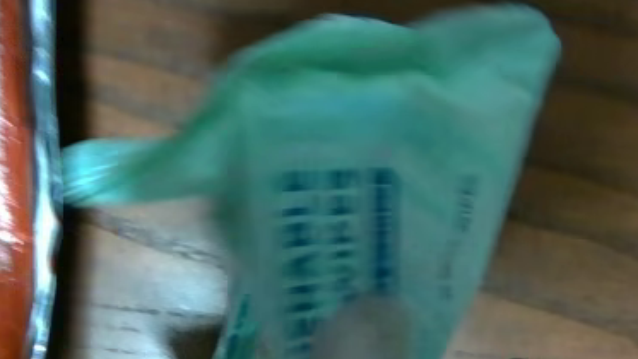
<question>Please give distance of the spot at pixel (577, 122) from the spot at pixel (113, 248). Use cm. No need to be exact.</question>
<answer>10 cm</answer>
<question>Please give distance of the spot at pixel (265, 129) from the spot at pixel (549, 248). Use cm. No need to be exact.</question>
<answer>7 cm</answer>
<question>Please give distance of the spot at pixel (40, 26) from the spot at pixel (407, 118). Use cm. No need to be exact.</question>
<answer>7 cm</answer>
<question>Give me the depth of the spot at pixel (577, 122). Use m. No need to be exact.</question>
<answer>0.11 m</answer>
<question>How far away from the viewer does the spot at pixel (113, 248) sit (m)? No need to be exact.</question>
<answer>0.12 m</answer>
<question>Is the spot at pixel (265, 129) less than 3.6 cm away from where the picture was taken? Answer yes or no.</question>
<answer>no</answer>
